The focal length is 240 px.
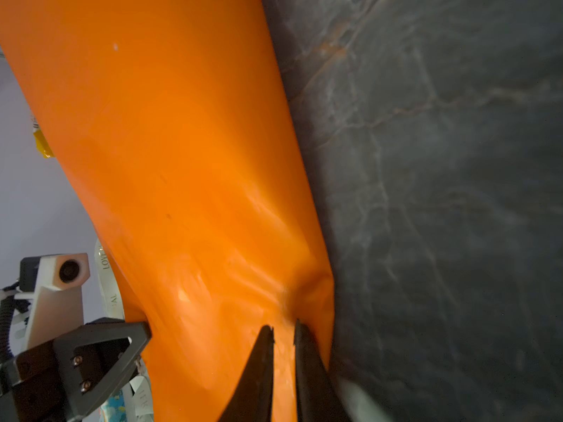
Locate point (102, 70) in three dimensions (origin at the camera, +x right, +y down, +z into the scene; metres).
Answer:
(-0.067, -0.049, 0.087)

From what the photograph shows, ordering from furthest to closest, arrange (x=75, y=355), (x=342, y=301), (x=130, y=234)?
1. (x=75, y=355)
2. (x=130, y=234)
3. (x=342, y=301)

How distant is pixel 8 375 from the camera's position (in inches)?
7.43

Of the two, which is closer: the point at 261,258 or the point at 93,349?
the point at 261,258

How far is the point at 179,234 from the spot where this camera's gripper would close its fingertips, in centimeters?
6.2

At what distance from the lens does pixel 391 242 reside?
6.9 cm

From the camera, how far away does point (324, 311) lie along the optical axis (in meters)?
0.088

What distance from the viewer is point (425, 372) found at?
6.9 cm

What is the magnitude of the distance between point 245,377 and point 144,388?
46.5 centimetres

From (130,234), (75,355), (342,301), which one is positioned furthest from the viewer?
(75,355)

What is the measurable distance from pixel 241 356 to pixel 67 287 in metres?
0.220

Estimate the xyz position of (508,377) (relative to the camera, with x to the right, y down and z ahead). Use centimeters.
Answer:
(5.2, 3.6, 5.5)

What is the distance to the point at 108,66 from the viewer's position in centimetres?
8.4

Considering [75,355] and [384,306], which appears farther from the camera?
[75,355]

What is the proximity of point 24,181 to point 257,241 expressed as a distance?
65.4 cm

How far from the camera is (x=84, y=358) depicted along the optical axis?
0.214 m

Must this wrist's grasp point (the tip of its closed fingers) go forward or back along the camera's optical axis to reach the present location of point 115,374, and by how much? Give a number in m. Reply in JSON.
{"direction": "forward", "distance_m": 0.113}

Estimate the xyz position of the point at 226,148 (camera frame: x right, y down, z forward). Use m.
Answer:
(-0.018, -0.019, 0.078)

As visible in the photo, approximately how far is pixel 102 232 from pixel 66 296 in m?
0.124

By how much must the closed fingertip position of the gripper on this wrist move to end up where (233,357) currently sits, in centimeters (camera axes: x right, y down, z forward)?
(-2.6, 2.7, 3.6)

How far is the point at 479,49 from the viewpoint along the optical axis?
0.048 metres

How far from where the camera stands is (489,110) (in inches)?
1.92

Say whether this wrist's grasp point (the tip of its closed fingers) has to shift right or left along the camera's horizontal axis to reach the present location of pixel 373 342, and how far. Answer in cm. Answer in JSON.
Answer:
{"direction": "right", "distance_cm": 3.1}

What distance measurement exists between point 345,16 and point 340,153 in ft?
0.117

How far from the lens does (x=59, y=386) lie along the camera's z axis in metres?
0.208

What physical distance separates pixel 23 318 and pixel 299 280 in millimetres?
304

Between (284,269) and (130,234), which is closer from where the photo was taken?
(284,269)
